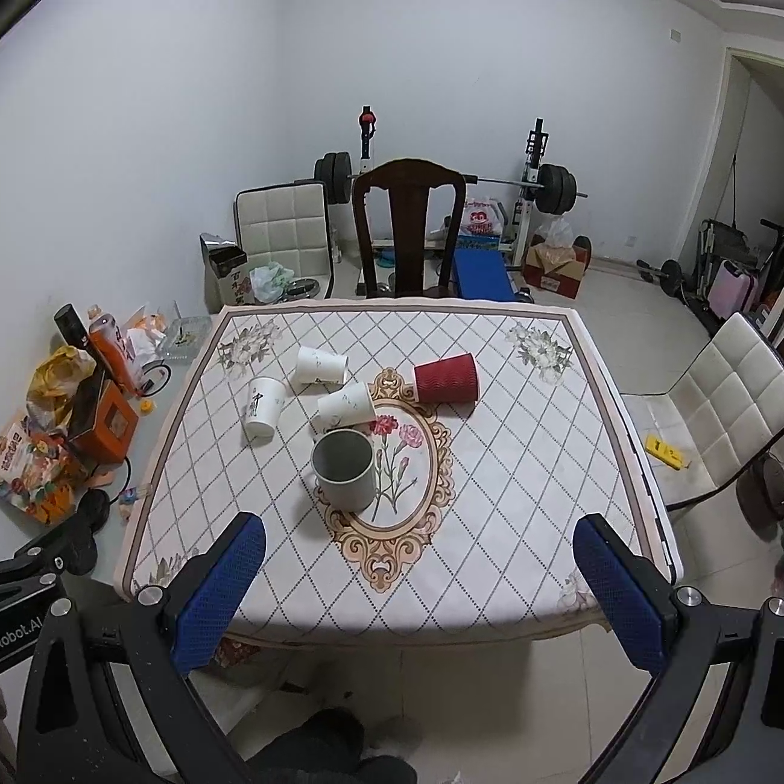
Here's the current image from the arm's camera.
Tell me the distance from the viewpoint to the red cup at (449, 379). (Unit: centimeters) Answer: about 60.6 cm
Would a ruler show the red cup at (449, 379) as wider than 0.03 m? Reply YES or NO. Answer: YES
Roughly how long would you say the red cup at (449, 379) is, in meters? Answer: about 0.103 m
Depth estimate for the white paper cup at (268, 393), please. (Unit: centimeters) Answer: about 58.4 cm
